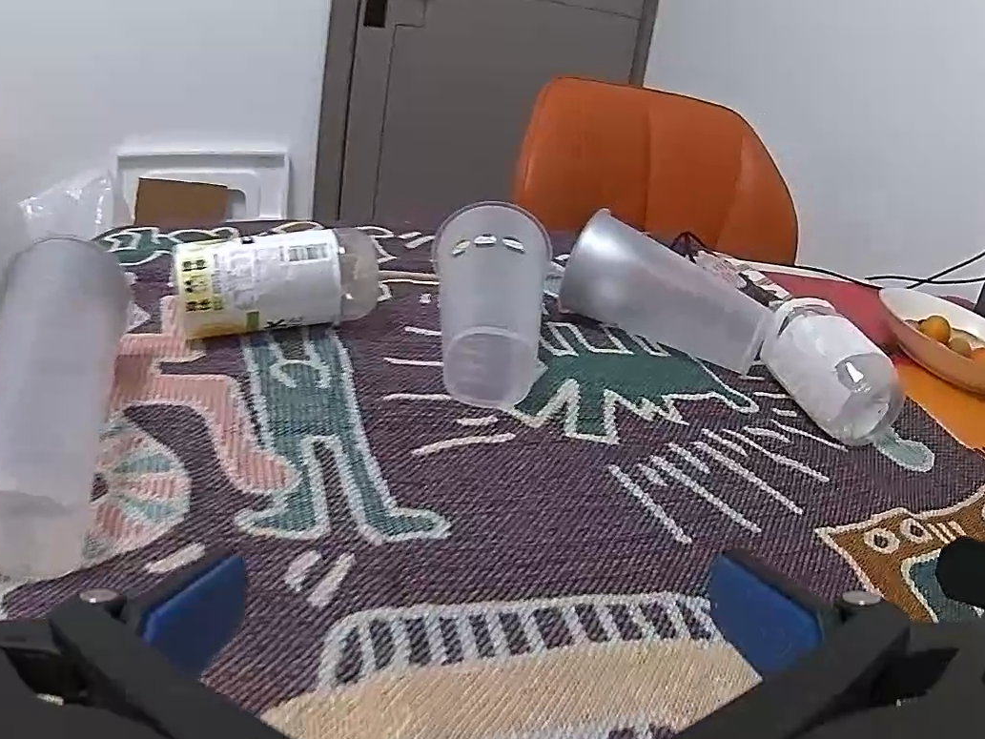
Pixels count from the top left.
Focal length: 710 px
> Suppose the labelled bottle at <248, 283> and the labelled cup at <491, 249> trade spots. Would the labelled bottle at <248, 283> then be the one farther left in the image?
no
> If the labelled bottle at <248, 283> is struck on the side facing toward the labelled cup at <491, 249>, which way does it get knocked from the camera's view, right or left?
left
